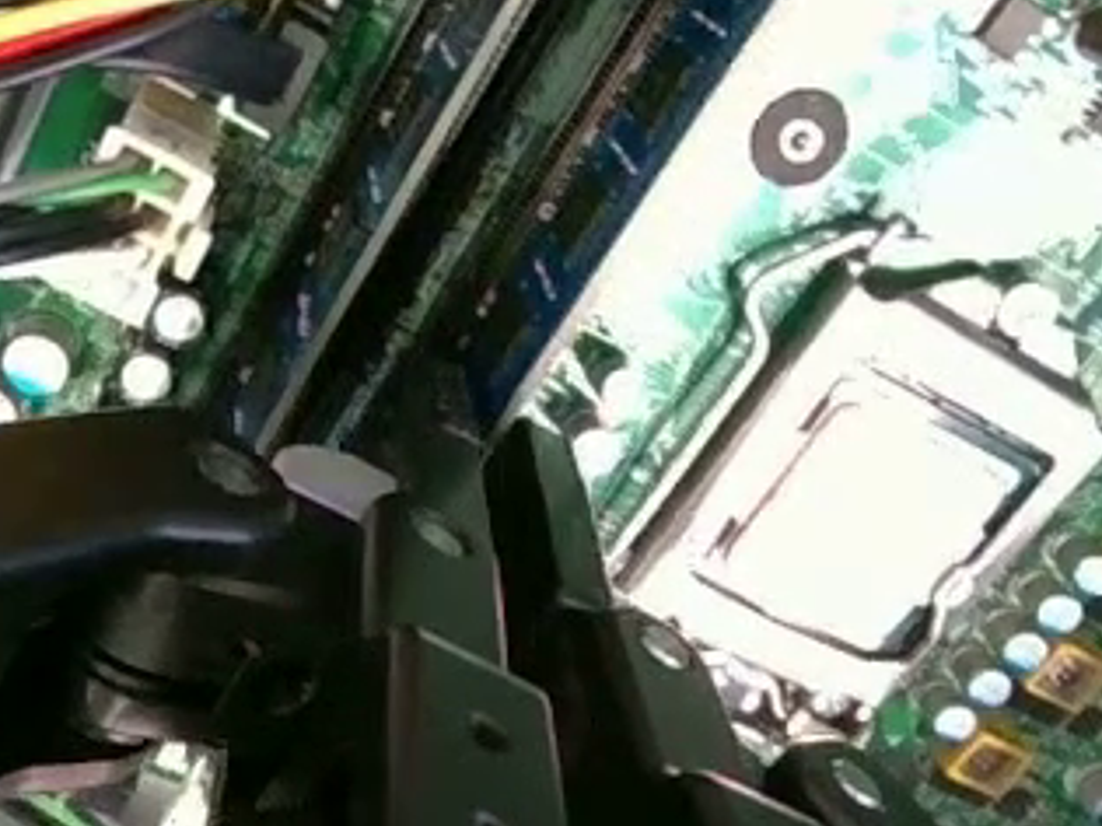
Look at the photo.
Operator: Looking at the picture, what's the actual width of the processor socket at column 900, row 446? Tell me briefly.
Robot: 2.1 inches
